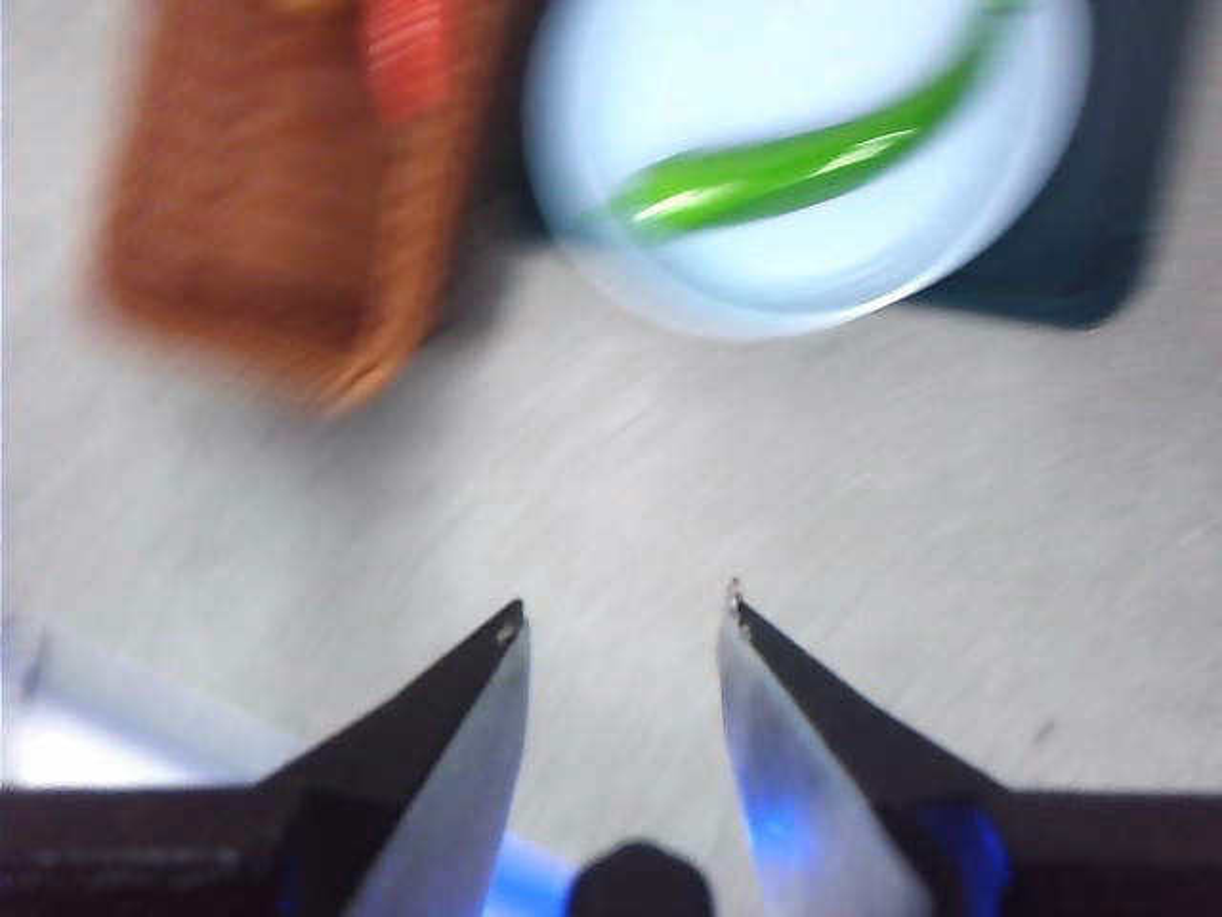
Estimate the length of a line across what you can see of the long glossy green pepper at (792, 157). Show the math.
Physical span ≈ 14.6 cm
Edge pixels: (638, 234), (987, 60)
Span in pixels = √((987 - 638)² + (234 - 60)²) = 390 px
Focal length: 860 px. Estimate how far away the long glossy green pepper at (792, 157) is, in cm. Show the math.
Depth = focal length × physical span / span in pixels = 860 × 14.6 / 390 = 32.2 cm
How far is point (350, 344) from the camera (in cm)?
41.4
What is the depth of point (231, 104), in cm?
44.8
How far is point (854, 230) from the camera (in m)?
0.341
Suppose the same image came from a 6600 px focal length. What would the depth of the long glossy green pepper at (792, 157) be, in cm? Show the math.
Depth = focal length × physical span / span in pixels = 6600 × 14.6 / 390 = 247.1 cm
